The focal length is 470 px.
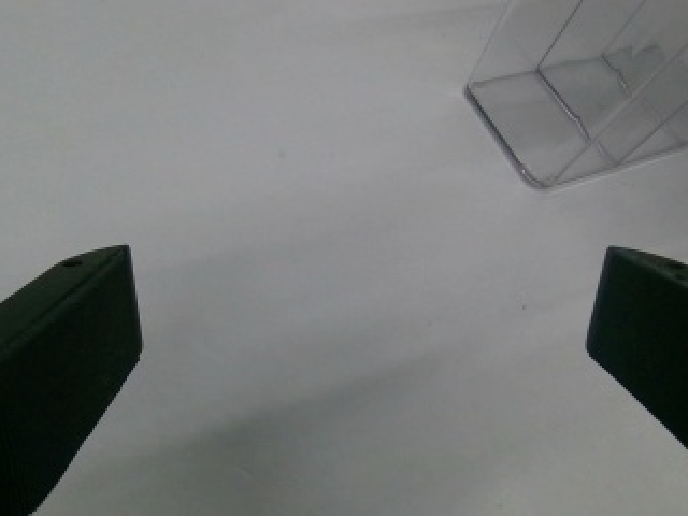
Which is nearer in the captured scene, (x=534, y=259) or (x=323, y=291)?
(x=323, y=291)

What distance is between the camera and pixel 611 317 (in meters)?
0.088

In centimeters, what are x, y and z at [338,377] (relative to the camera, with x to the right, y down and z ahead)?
(-0.2, 3.5, 13.8)

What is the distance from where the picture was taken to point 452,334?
151mm

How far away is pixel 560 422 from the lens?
0.145 metres

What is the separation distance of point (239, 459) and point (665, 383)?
9.8cm

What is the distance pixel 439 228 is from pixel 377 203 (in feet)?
0.080

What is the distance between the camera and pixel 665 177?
0.666 feet

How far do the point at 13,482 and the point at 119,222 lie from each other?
0.345 ft

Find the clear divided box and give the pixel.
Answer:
(607, 97)

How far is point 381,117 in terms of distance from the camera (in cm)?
18.9

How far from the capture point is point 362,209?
16.7 centimetres

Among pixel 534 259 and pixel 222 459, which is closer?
pixel 222 459

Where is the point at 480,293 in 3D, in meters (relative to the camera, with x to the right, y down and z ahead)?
(0.046, 0.012, 0.160)

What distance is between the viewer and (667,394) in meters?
0.076

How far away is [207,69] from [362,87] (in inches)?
2.47

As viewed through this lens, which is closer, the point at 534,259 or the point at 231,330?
the point at 231,330

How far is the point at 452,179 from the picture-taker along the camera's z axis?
0.181 metres
